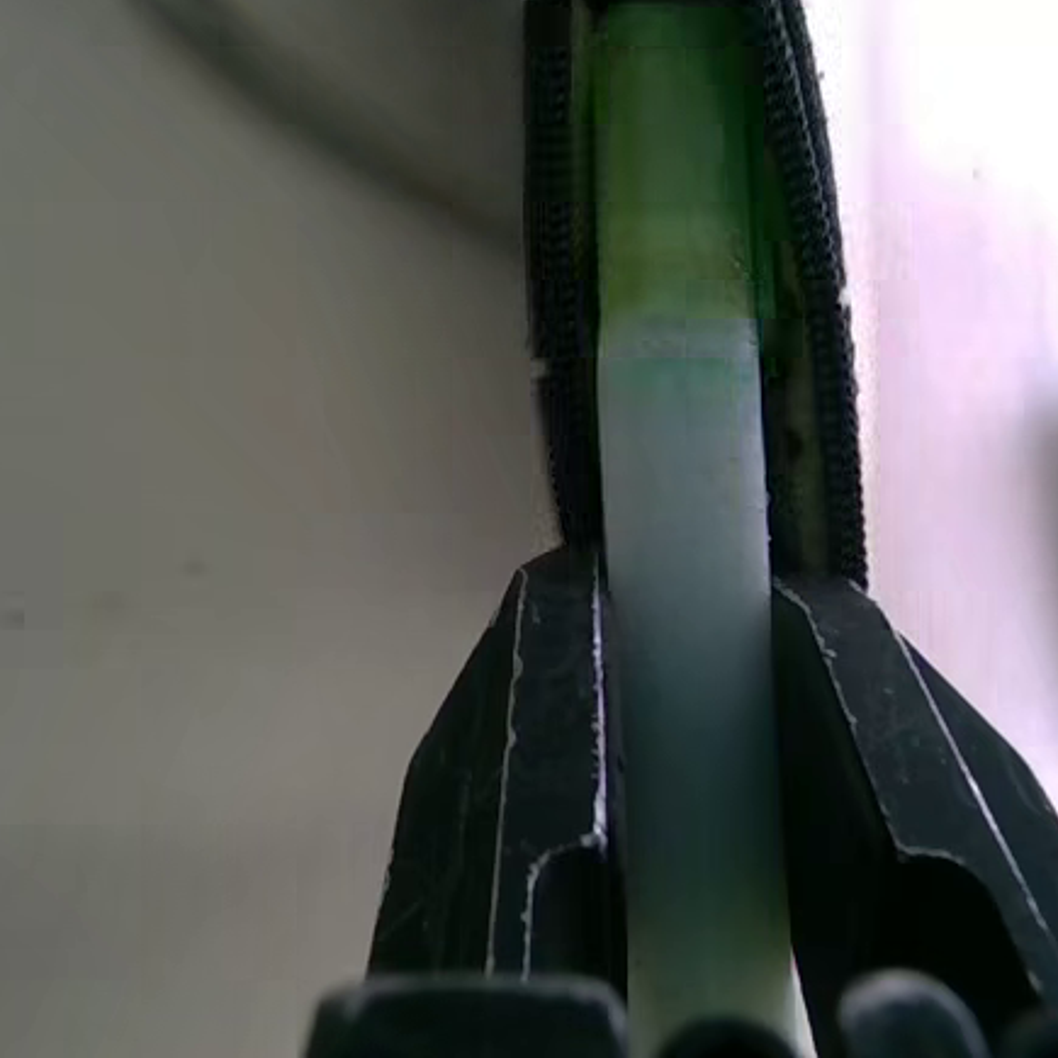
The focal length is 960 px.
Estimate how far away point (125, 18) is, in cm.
11.6
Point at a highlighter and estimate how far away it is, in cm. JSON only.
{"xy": [682, 499], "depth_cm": 8.5}
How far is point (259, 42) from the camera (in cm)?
12.7
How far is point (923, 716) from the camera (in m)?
0.067
